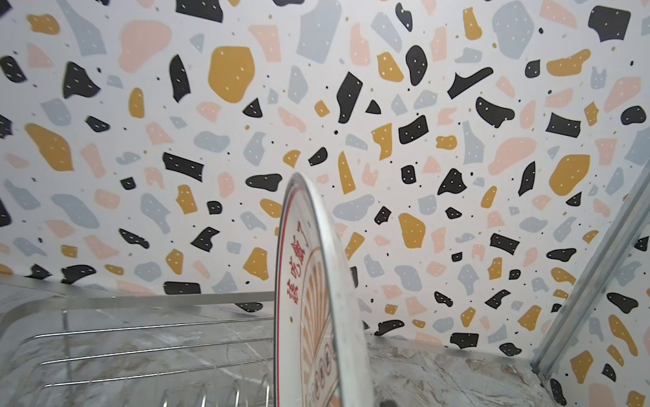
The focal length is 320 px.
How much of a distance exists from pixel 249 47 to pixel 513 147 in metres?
0.38

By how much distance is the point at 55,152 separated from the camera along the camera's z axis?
1.600 ft

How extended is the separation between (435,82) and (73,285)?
2.011ft

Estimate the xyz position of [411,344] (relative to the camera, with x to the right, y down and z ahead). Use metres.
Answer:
(0.155, 0.233, 0.538)

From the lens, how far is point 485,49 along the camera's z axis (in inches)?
16.35

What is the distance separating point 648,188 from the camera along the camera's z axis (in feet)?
1.42

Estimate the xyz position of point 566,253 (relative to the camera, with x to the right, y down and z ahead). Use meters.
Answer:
(0.420, 0.080, 0.501)

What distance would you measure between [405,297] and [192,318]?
0.34m

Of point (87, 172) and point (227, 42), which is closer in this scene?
point (227, 42)

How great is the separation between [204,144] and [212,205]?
0.08m

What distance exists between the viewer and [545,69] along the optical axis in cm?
41.7

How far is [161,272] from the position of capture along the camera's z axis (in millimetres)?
544

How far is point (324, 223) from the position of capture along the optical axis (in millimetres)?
85

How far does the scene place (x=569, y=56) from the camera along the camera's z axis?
409mm

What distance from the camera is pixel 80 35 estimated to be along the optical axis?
0.44m

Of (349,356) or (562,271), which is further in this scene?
(562,271)

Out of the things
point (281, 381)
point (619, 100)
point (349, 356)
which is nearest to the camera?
point (349, 356)

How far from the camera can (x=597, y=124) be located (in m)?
0.43

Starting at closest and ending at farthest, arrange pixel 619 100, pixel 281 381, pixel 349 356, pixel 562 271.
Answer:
pixel 349 356
pixel 281 381
pixel 619 100
pixel 562 271

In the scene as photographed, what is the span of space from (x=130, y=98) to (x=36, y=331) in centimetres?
29.5

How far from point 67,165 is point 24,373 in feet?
0.80

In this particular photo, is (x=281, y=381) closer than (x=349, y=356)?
No

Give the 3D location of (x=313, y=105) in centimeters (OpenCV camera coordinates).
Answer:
(-1.1, -12.1, 45.2)
